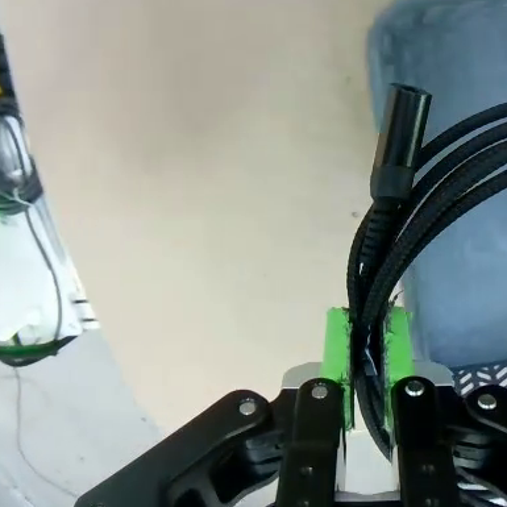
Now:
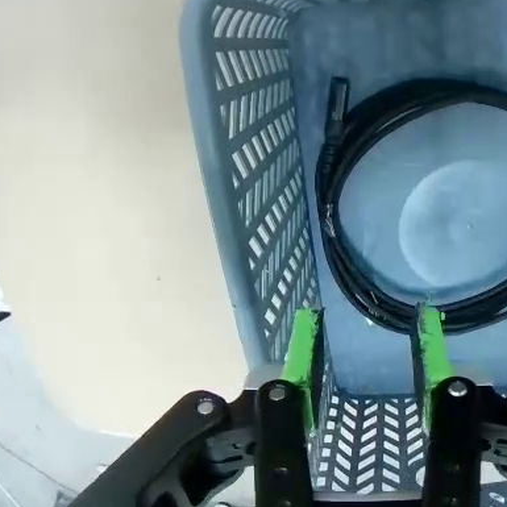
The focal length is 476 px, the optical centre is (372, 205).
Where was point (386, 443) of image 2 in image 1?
hidden
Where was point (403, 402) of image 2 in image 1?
[493, 369]
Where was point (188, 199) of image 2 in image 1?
[299, 201]
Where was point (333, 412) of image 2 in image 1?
hidden
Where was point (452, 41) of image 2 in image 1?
out of view
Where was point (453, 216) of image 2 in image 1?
out of view
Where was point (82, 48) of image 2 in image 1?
[188, 69]
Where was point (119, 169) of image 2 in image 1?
[229, 178]
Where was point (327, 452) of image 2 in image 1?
hidden
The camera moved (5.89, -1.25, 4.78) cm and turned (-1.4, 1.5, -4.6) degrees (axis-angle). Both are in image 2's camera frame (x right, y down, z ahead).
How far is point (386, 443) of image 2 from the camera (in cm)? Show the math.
In image 1: hidden, so can't triangulate
Depth by eye ≈ 31.2 cm
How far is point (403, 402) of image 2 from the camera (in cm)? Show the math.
In image 1: (493, 369)
Lens distortion: too large to triangulate
Depth by eye ≈ 34.7 cm
